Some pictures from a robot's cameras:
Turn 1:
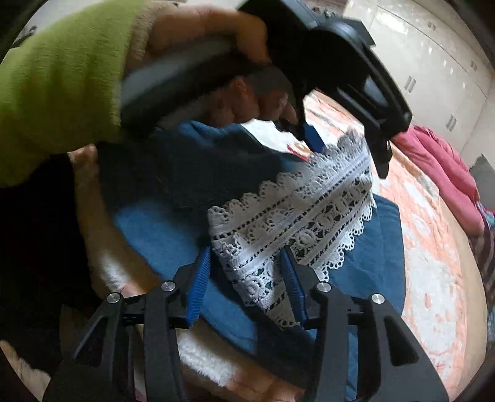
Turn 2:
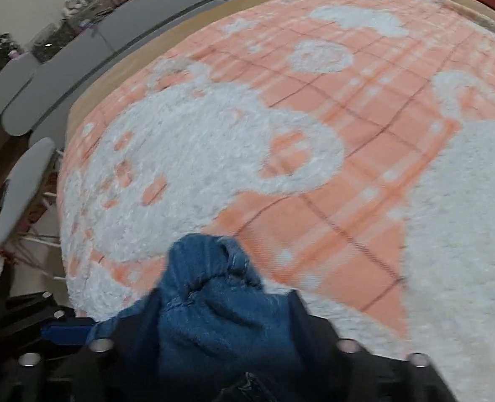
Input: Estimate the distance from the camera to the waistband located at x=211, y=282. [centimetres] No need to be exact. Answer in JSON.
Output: {"result_cm": 9}
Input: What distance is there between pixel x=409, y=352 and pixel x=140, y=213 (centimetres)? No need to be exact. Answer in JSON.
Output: {"result_cm": 19}
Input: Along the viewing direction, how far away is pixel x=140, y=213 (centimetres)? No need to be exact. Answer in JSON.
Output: {"result_cm": 18}
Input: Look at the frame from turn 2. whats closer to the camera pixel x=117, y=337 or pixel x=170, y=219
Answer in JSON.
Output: {"result": "pixel x=117, y=337"}
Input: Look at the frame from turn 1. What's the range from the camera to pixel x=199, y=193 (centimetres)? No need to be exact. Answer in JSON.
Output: {"result_cm": 15}
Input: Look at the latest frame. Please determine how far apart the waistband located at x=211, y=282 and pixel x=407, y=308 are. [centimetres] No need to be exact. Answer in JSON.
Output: {"result_cm": 9}
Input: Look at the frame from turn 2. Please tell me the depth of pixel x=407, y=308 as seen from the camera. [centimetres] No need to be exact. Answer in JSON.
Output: {"result_cm": 10}
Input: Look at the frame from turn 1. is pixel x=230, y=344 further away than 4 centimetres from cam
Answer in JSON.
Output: {"result": true}
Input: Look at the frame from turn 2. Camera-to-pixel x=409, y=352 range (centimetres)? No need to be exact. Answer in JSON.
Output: {"result_cm": 8}
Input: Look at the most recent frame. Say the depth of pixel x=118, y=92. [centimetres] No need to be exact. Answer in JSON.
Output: {"result_cm": 30}
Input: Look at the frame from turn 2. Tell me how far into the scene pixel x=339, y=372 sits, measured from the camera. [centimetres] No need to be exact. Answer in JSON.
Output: {"result_cm": 6}
